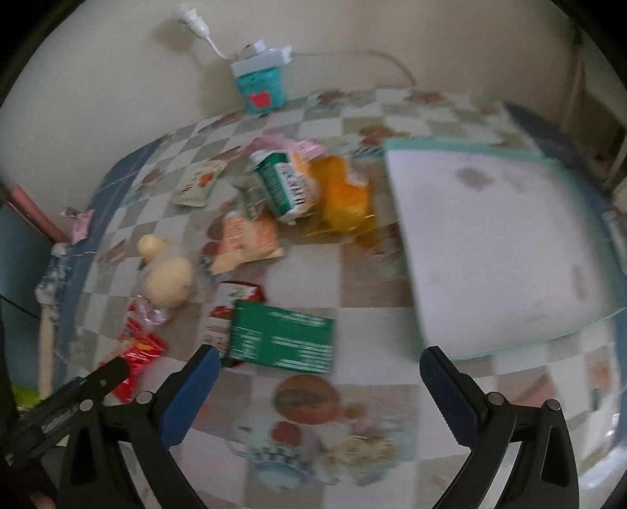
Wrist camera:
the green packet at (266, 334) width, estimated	0.039 meters
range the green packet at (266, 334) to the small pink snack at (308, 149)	0.214 meters
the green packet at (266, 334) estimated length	0.071 meters
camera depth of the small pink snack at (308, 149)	0.255 meters
